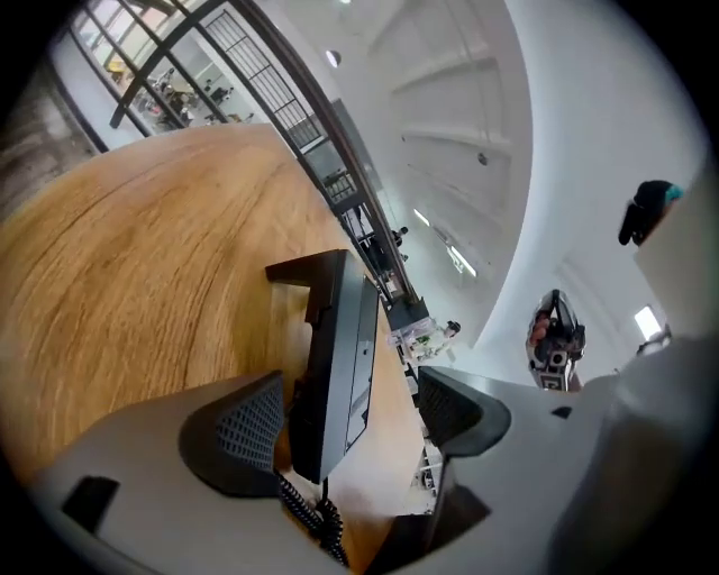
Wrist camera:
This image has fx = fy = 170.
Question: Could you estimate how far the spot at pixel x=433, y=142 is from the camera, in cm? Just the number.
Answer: 314.3

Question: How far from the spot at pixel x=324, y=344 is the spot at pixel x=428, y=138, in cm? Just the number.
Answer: 516.2

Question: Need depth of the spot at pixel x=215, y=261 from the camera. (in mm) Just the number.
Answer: 119

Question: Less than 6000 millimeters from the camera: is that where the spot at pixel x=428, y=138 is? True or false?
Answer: True.

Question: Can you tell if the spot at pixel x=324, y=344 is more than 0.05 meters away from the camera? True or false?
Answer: True.

